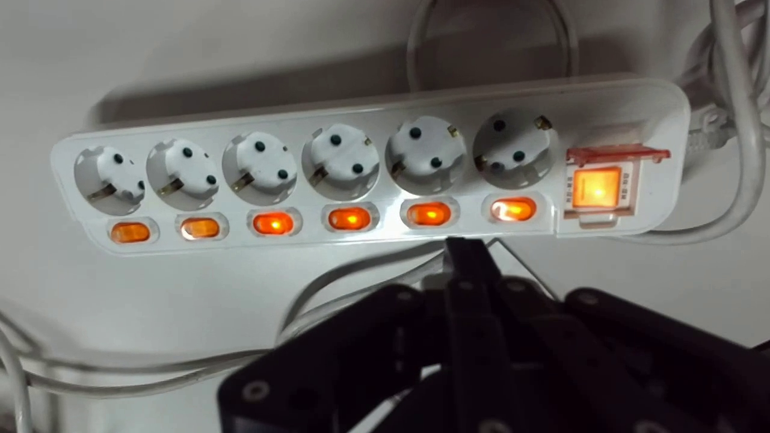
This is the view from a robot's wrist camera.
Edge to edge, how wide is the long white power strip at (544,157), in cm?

7.4cm, roughly.

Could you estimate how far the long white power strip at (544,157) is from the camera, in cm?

The depth is 21.7cm.

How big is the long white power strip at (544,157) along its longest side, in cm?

Looks like 31.3cm.

